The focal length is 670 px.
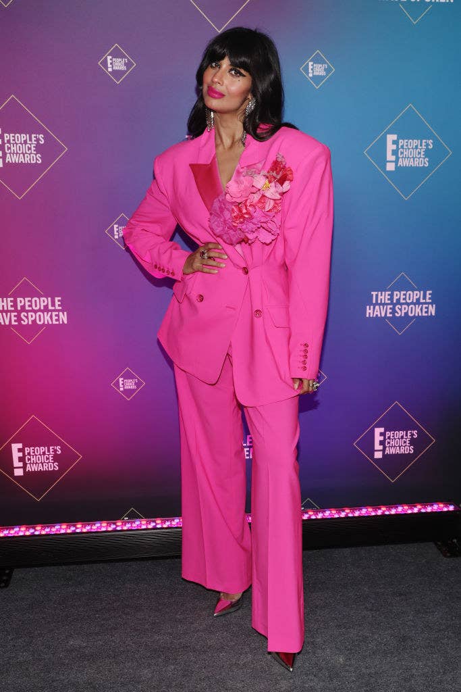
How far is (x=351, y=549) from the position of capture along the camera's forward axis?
289cm

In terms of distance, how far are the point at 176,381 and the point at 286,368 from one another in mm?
460

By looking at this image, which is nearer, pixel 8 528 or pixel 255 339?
pixel 255 339

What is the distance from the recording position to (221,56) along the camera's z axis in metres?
2.06

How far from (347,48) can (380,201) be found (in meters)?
0.59

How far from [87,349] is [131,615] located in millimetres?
1035

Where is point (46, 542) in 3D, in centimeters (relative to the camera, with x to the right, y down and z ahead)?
(-74, 79, 268)

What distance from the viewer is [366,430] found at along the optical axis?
2.91 meters

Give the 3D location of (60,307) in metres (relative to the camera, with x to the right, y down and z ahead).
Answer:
(-0.68, -0.15, 2.67)

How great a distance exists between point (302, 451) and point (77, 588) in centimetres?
108

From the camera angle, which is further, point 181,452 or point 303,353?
point 181,452

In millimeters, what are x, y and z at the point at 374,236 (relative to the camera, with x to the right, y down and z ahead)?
(587, -443, 2709)

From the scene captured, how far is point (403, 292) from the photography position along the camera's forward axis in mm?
2773

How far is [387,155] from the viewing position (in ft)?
8.64

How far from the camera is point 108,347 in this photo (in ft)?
8.97

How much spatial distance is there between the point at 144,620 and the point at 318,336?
1212 millimetres

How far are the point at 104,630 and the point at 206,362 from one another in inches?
40.0

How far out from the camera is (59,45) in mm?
2455

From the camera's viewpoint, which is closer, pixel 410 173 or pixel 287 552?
pixel 287 552

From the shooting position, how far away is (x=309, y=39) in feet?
8.27

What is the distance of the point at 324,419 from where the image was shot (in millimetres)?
2883
